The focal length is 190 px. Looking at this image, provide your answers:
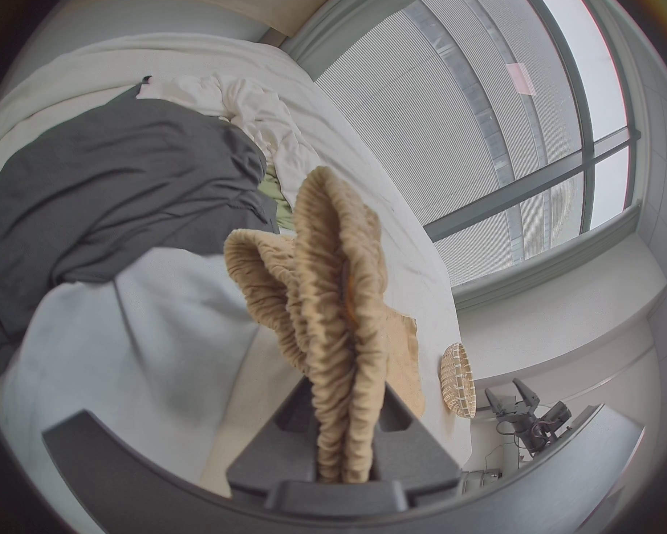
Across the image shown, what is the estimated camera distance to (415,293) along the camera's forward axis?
58.3cm

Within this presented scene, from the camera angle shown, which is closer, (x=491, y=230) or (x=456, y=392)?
(x=456, y=392)

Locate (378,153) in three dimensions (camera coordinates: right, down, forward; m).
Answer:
(0.295, -0.753, 1.101)

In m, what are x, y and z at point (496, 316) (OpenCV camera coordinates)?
(1.659, 0.515, 1.503)

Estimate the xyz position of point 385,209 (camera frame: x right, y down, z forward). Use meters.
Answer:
(0.182, -0.203, 0.634)

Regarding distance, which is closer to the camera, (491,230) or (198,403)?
(198,403)

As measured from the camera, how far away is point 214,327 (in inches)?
5.44

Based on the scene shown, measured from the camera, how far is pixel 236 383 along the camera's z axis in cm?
14.7

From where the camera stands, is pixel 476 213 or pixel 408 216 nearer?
pixel 408 216

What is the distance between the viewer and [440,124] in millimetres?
860

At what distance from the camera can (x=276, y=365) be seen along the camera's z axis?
18.5 centimetres

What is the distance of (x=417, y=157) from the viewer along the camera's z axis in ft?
3.469

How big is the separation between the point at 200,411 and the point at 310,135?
55.0 centimetres

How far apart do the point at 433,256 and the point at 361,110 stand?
1.027 m

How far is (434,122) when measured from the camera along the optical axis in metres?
0.862

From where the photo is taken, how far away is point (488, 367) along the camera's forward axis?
4.410 ft

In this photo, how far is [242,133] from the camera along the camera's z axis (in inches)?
7.14

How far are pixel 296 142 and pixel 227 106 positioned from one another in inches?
4.83

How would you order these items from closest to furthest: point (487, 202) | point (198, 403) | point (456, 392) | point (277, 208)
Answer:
point (198, 403) → point (277, 208) → point (456, 392) → point (487, 202)

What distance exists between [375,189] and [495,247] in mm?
1406

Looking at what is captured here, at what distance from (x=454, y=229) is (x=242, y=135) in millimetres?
1493

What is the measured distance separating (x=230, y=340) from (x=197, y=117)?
0.752ft

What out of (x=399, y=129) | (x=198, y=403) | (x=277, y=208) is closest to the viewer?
(x=198, y=403)
